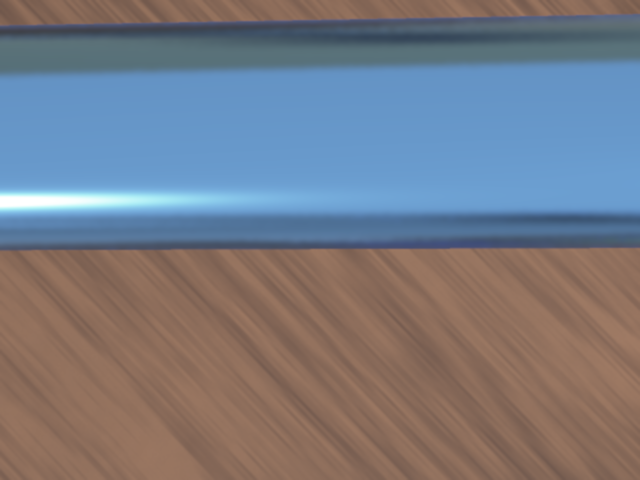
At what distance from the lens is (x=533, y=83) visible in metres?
0.621

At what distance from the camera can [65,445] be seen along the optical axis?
114.0cm

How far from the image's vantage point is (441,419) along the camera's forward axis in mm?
1154

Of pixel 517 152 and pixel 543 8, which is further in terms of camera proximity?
pixel 543 8

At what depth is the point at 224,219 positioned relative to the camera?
0.640 metres

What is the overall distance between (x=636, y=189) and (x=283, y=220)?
8.8cm

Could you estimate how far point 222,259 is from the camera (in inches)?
45.85

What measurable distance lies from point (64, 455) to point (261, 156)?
1.743 feet

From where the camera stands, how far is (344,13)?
1.197m

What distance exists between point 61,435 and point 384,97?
1.789ft

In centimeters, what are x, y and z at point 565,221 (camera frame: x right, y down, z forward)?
(6.0, -0.5, 62.8)

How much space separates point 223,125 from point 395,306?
54.1cm

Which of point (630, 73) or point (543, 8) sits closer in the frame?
point (630, 73)

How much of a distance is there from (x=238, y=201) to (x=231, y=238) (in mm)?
15

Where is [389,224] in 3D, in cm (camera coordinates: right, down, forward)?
(1.7, -0.4, 63.5)

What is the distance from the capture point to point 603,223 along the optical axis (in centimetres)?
62.7

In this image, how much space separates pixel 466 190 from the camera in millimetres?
625

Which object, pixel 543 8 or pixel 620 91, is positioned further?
pixel 543 8

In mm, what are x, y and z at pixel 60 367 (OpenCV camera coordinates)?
(-117, 57, 1148)

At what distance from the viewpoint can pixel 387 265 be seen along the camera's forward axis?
1.169 m

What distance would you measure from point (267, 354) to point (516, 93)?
0.546 meters
